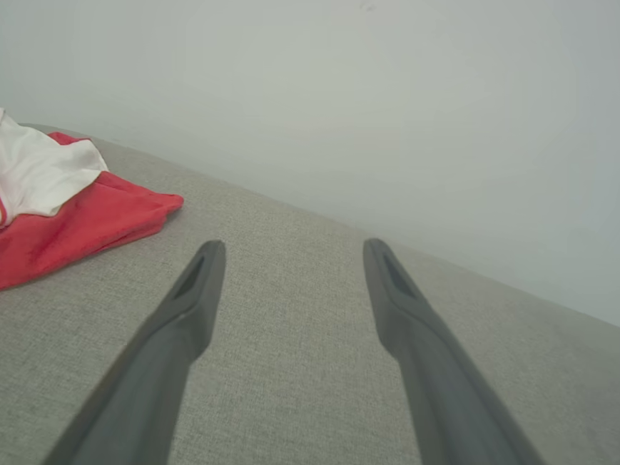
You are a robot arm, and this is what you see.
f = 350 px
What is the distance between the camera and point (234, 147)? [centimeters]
around 63.4 cm
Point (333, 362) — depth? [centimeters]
around 27.0 cm
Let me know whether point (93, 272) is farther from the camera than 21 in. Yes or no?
no
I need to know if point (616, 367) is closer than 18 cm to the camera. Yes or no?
no
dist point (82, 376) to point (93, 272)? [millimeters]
around 86 mm
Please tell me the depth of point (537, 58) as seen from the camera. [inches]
around 20.6 in
